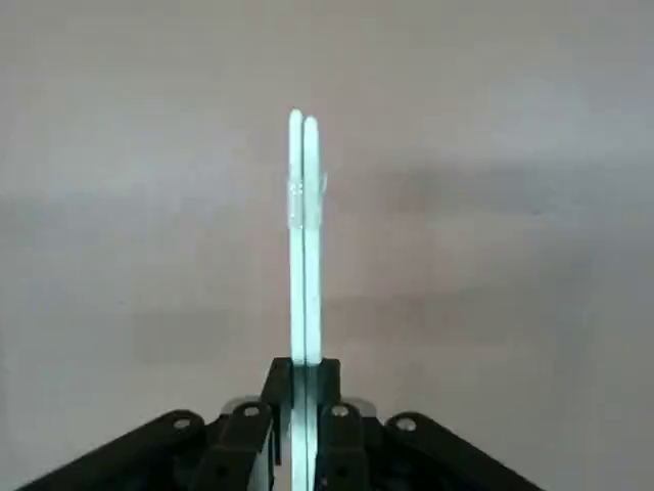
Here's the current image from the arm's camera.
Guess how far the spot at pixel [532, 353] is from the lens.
about 10.4 in
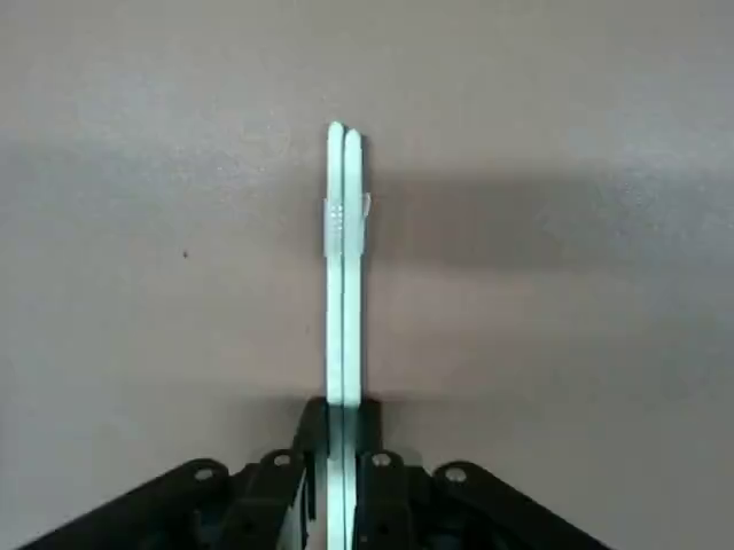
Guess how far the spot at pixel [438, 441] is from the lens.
about 6.2 in
